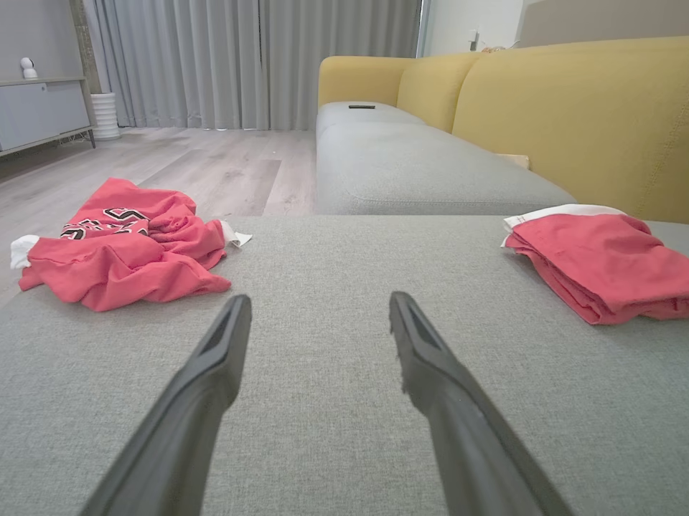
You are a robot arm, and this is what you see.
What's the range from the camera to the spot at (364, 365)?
25.9 cm
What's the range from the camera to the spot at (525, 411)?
23.8 cm
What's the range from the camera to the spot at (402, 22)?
346.0 cm
